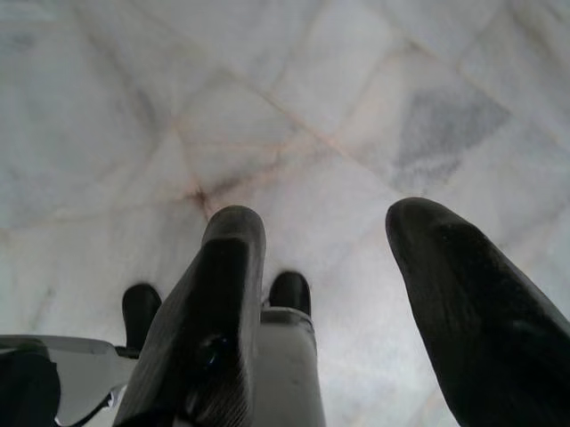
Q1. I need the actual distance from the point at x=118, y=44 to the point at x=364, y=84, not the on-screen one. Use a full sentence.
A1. The direct distance between the point at x=118, y=44 and the point at x=364, y=84 works out to 46.1cm.

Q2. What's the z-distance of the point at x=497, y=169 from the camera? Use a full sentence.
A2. The point at x=497, y=169 has a depth from the camera of 65.4cm.

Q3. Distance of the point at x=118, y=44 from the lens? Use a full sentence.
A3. The range from the camera to the point at x=118, y=44 is 66.6cm.

